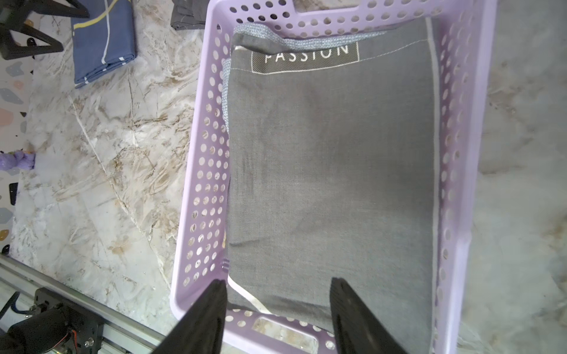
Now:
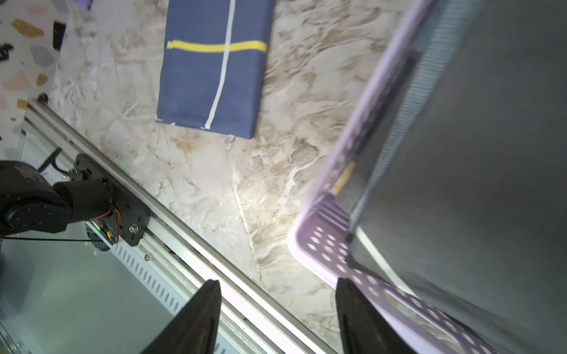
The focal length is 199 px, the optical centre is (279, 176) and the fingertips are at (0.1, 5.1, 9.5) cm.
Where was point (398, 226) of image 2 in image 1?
[248, 263]
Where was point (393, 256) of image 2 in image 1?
[254, 287]
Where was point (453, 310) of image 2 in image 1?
[298, 314]
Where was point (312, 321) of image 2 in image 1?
out of view
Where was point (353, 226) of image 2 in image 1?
[227, 275]
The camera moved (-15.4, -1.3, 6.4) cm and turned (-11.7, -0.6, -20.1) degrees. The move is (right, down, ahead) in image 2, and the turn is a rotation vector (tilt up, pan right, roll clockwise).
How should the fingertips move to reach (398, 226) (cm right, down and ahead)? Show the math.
Match in image 1: (248, 263)
Lens distortion: small
With the camera's turn undone = (248, 263) rotated by (11.7, 0.6, 20.1) degrees = (232, 204)
Disparity in x = 232 - 398 = -166 px
Pixels from centre = 232 - 279 = -47 px
Depth = (focal length * move right - pixels from centre * move ahead) / disparity = (199 * (-15.4) - (-47) * 6.4) / (-166) = (-3064.6 - (-300.8)) / (-166) = -2763.8 / (-166) = 16.6 cm
Right of the camera ≈ 9.9 cm
Down from the camera ≈ 3.9 cm
From the fingertips = (right, down, depth) - fingertips = (9.9, 3.9, 16.6) - (0.1, 5.1, 9.5) = (9.8, -1.2, 7.1) cm
Would closing now pinch that exact spot? no
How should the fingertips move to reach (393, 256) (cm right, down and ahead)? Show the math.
Match in image 1: (254, 287)
Lens distortion: small
With the camera's turn undone = (254, 287) rotated by (11.7, 0.6, 20.1) degrees = (231, 226)
Disparity in x = 231 - 393 = -162 px
Pixels from centre = 231 - 279 = -48 px
Depth = (focal length * move right - pixels from centre * move ahead) / disparity = (199 * (-15.4) - (-48) * 6.4) / (-162) = (-3064.6 - (-307.2)) / (-162) = -2757.4 / (-162) = 17.0 cm
Right of the camera ≈ 9.8 cm
Down from the camera ≈ 6.4 cm
From the fingertips = (right, down, depth) - fingertips = (9.8, 6.4, 17.0) - (0.1, 5.1, 9.5) = (9.7, 1.3, 7.5) cm
Would closing now pinch that exact spot? no
